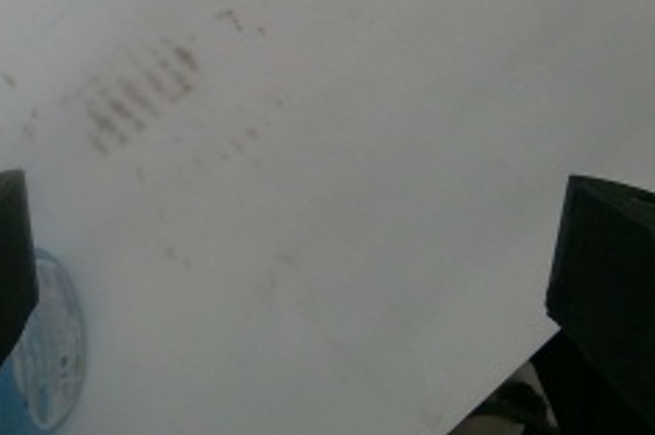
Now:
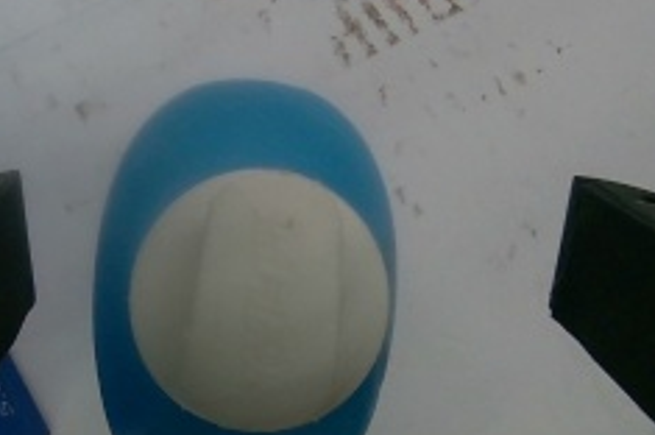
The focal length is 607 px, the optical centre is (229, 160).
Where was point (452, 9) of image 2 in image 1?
[184, 90]
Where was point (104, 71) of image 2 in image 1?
out of view
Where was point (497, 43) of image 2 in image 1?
[227, 109]
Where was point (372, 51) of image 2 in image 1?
[123, 139]
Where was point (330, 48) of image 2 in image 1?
[88, 145]
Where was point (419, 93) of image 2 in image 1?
[170, 165]
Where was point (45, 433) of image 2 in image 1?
out of view
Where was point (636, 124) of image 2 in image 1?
[356, 150]
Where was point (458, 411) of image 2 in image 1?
[255, 424]
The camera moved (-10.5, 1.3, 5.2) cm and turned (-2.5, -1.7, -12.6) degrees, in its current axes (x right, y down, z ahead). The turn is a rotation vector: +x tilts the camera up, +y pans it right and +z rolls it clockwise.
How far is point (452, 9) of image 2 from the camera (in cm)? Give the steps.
In image 1: (184, 90)
Lens distortion: small
With the camera's turn undone = (184, 90) rotated by (2.5, 1.7, 12.6) degrees = (221, 57)
Shift in x = 221 - 452 = -231 px
Pixels from centre = 221 - 229 = -8 px
Depth = (focal length · move right - pixels from centre · move ahead) / shift = (607 · (-10.5) - (-8) · 5.2) / (-231) = (-6373.5 - (-41.6)) / (-231) = -6331.9 / (-231) = 27.4 cm
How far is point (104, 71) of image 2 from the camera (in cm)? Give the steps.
In image 1: out of view, so can't triangulate
Estimated depth ≈ 26.7 cm
